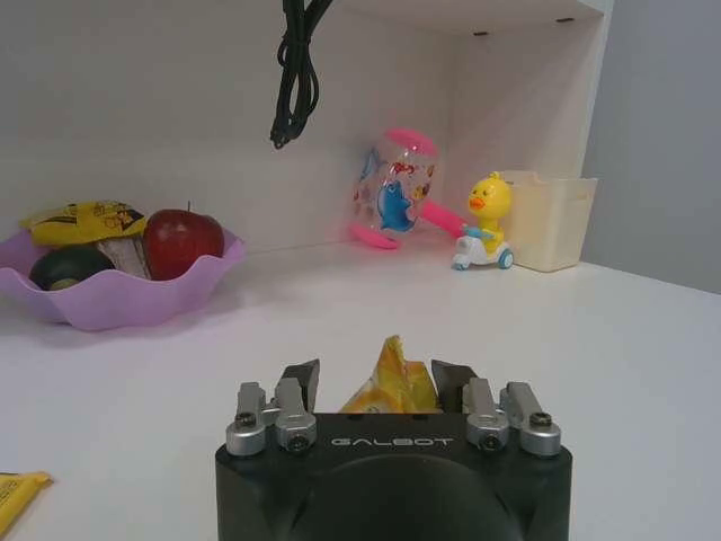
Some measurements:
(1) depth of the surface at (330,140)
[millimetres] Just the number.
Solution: 638
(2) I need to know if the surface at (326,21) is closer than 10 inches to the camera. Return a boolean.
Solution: false
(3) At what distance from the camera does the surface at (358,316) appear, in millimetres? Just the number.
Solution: 412
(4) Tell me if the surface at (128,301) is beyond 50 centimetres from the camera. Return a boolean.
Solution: false
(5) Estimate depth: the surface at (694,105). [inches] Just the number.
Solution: 30.0
